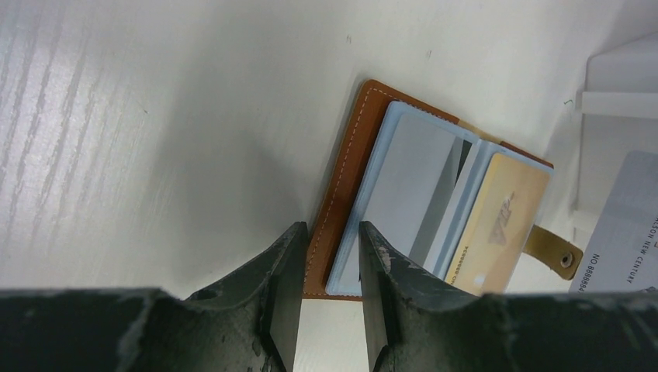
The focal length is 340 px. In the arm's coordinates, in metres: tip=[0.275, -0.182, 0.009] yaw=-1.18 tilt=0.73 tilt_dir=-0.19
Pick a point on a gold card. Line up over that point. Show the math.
Gold card: at (514, 182)
Spot straight below the gripper: (330, 228)
Offset right in the image ≈ 0.114 m
Offset up in the image ≈ 0.008 m
Image right, in the arm's axes = (cos(yaw), sin(yaw)) = (cos(-1.18), sin(-1.18)) = (0.381, -0.925)
Image up, in the arm's axes = (-sin(yaw), cos(yaw)) = (0.925, 0.381)
Move = offset right × image right + offset up × image up = 0.114 × (0.381, -0.925) + 0.008 × (0.925, 0.381) = (0.051, -0.102) m
Target = tip + move = (0.275, -0.182) + (0.051, -0.102) = (0.326, -0.284) m
Length of the move = √(0.051² + (-0.102)²) = 0.114 m
Already lined up (within 0.02 m)? 0.114 ≥ 0.02, so no
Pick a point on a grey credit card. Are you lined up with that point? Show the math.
Grey credit card: at (618, 269)
Spot straight below the gripper: (330, 228)
Offset right in the image ≈ 0.149 m
Offset up in the image ≈ -0.034 m
Image right, in the arm's axes = (cos(yaw), sin(yaw)) = (cos(-1.18), sin(-1.18)) = (0.381, -0.925)
Image up, in the arm's axes = (-sin(yaw), cos(yaw)) = (0.925, 0.381)
Move = offset right × image right + offset up × image up = 0.149 × (0.381, -0.925) + (-0.034) × (0.925, 0.381) = (0.025, -0.151) m
Target = tip + move = (0.275, -0.182) + (0.025, -0.151) = (0.300, -0.333) m
Length of the move = √(0.025² + (-0.151)²) = 0.153 m
Lined up (within 0.02 m)? 0.153 ≥ 0.02, so no
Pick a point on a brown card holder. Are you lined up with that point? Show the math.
Brown card holder: at (378, 94)
Spot straight below the gripper: (330, 228)
Offset right in the image ≈ 0.021 m
Offset up in the image ≈ 0.057 m
Image right, in the arm's axes = (cos(yaw), sin(yaw)) = (cos(-1.18), sin(-1.18)) = (0.381, -0.925)
Image up, in the arm's axes = (-sin(yaw), cos(yaw)) = (0.925, 0.381)
Move = offset right × image right + offset up × image up = 0.021 × (0.381, -0.925) + 0.057 × (0.925, 0.381) = (0.061, 0.002) m
Target = tip + move = (0.275, -0.182) + (0.061, 0.002) = (0.336, -0.180) m
Length of the move = √(0.061² + 0.002²) = 0.061 m
Lined up (within 0.02 m)? 0.061 ≥ 0.02, so no
